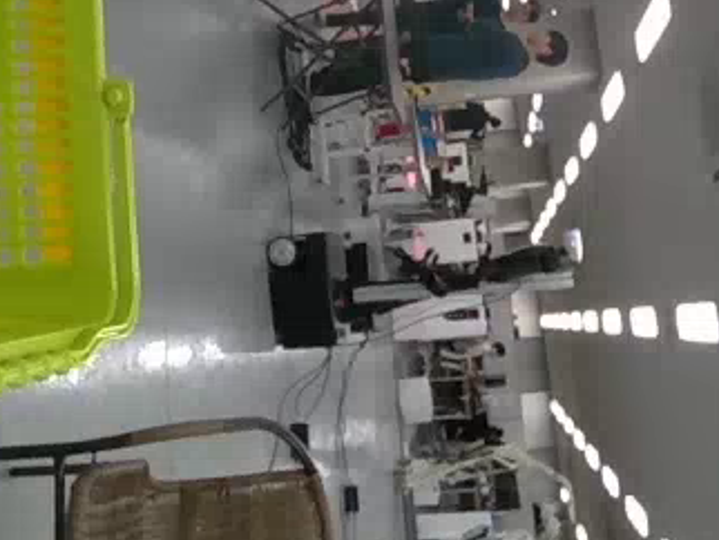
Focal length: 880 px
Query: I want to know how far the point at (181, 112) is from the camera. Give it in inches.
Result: 133.9
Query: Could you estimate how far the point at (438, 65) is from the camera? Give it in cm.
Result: 557.6
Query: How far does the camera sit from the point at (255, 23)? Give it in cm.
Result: 474.4
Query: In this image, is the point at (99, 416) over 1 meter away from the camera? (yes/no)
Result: yes
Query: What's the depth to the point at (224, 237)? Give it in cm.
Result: 383.1
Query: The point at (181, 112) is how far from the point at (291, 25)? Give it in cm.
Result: 204.5
